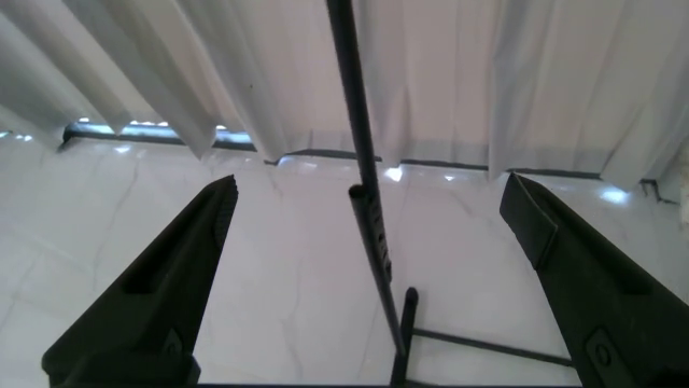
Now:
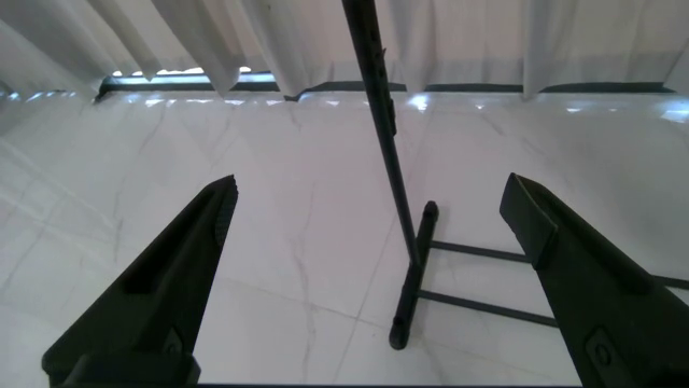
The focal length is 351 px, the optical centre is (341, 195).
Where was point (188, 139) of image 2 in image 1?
[167, 202]
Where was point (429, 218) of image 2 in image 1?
[410, 306]
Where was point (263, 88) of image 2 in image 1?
[240, 148]
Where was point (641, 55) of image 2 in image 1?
[584, 149]
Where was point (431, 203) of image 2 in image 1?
[411, 289]
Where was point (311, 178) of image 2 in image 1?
[297, 254]
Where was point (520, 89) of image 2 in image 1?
[485, 169]
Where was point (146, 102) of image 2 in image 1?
[116, 154]
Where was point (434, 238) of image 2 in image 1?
[415, 325]
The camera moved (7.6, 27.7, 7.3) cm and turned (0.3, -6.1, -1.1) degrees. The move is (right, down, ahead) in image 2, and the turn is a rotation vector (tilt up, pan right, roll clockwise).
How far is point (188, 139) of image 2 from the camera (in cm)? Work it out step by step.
Same point in image 1: (167, 202)
Lens distortion: small
Without the rotation = (167, 202) rotated by (-0.3, 6.1, 1.1) degrees = (211, 201)
Parallax in y = 201 - 139 = 62 px
Pixels from centre = 201 - 195 = 6 px
Depth = (focal length * move down - pixels from centre * move ahead) / parallax = (351 * 27.7 - 6 * 7.3) / 62 = (9722.7 - 43.8) / 62 = 9678.9 / 62 = 156.1 cm
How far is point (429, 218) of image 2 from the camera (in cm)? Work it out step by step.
Same point in image 1: (410, 306)
Lens distortion: small
Without the rotation = (410, 306) rotated by (-0.3, 6.1, 1.1) degrees = (448, 313)
Parallax in y = 313 - 218 = 95 px
Pixels from centre = 313 - 195 = 118 px
Depth = (focal length * move down - pixels from centre * move ahead) / parallax = (351 * 27.7 - 118 * 7.3) / 95 = (9722.7 - 861.4) / 95 = 8861.3 / 95 = 93.3 cm
